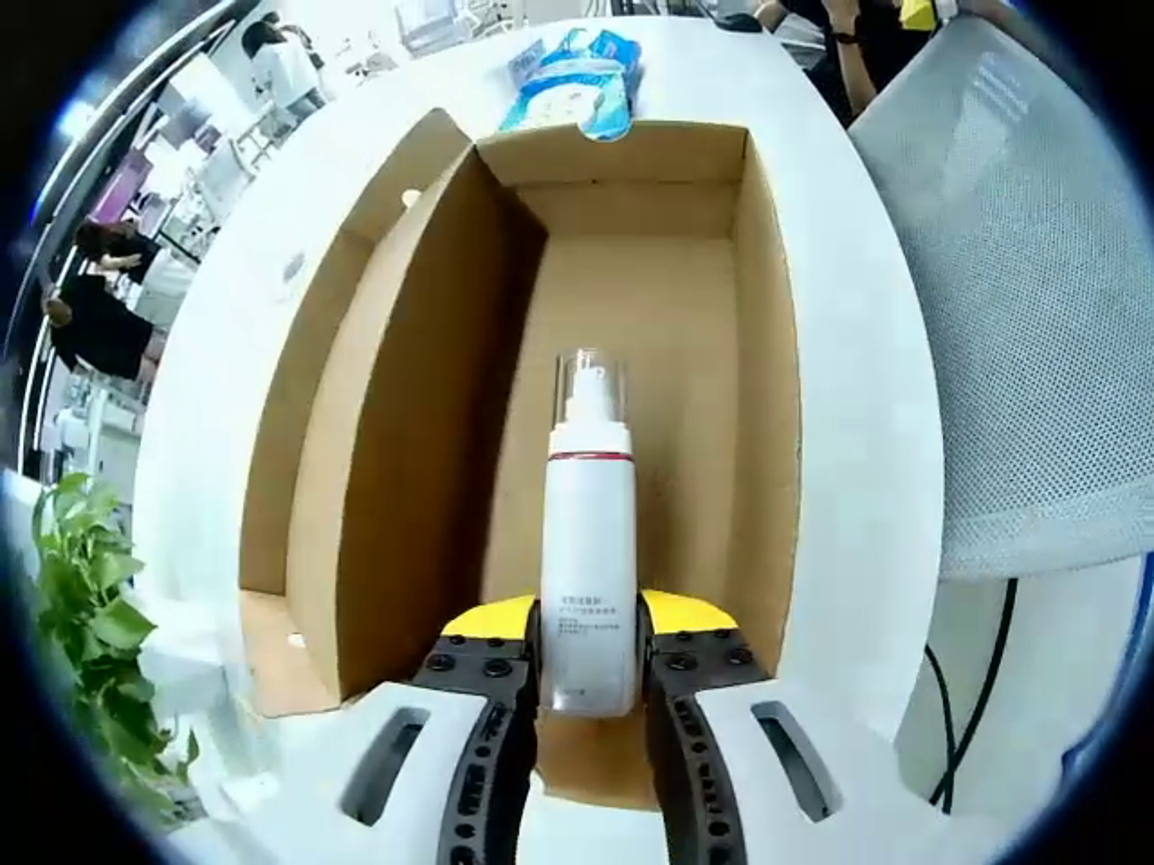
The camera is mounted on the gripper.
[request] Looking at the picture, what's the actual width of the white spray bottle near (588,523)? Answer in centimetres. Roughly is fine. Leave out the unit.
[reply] 3
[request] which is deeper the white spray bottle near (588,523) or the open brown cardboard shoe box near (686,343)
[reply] open brown cardboard shoe box
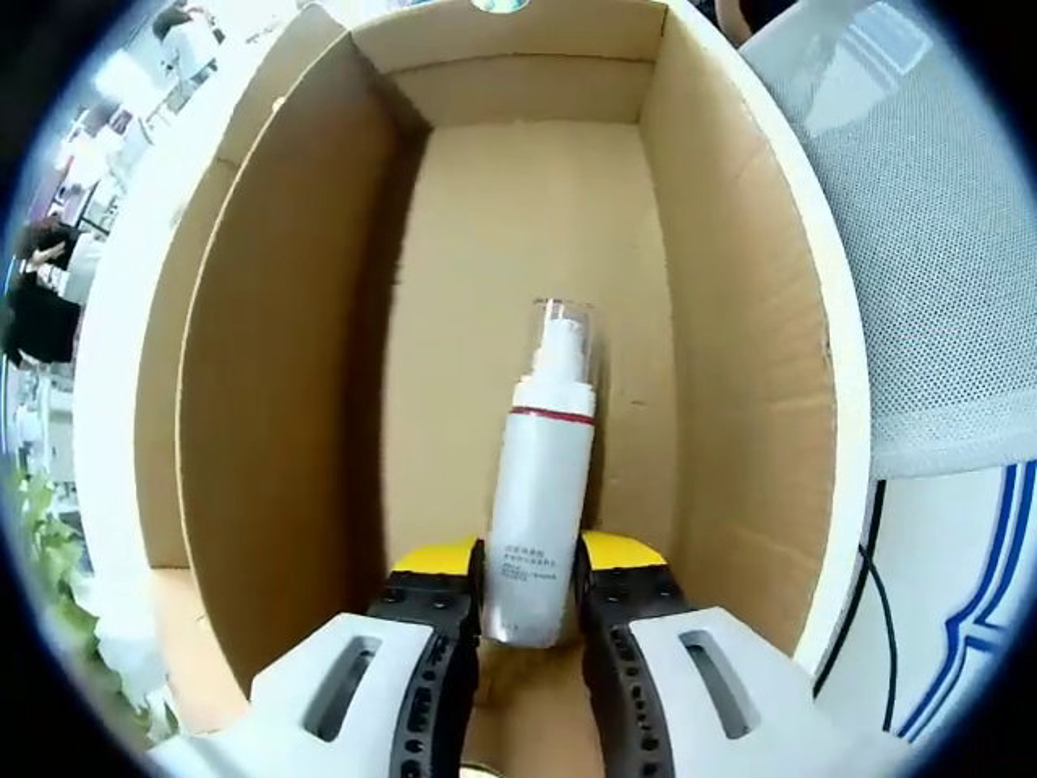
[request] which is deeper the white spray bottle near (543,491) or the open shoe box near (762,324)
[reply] white spray bottle
